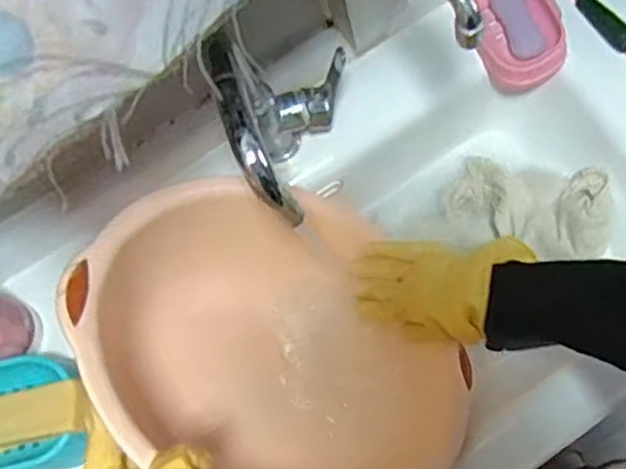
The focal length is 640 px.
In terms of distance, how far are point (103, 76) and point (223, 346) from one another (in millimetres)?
383

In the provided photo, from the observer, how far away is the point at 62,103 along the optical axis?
0.355 m

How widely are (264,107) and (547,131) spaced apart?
0.338 m

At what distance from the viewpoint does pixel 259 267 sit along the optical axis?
0.723 metres

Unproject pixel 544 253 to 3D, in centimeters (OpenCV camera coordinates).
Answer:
(28.4, 2.2, 75.7)

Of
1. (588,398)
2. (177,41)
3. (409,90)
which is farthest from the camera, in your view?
(409,90)

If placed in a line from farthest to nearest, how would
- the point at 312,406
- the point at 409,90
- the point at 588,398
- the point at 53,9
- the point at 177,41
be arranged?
the point at 409,90
the point at 312,406
the point at 588,398
the point at 177,41
the point at 53,9

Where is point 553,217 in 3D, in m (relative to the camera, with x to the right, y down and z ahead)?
(0.290, -0.022, 0.745)

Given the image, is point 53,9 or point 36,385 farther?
point 36,385

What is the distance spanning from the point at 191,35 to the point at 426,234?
49.8 centimetres

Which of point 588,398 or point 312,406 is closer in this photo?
point 588,398

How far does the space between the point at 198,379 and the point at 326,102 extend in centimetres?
30.7

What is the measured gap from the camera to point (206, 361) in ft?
2.230

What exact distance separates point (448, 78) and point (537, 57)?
0.354 feet

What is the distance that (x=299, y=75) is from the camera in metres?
0.760

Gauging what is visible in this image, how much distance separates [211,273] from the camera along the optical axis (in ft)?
2.316

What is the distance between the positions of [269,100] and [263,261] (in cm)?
16.6

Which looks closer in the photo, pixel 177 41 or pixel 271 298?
pixel 177 41

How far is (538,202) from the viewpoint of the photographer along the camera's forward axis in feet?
2.491

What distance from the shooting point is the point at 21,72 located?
332 millimetres

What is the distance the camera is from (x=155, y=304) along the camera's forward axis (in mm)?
678

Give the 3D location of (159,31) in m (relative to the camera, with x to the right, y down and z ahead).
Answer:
(-0.072, -0.100, 0.372)

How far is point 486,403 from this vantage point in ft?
1.975
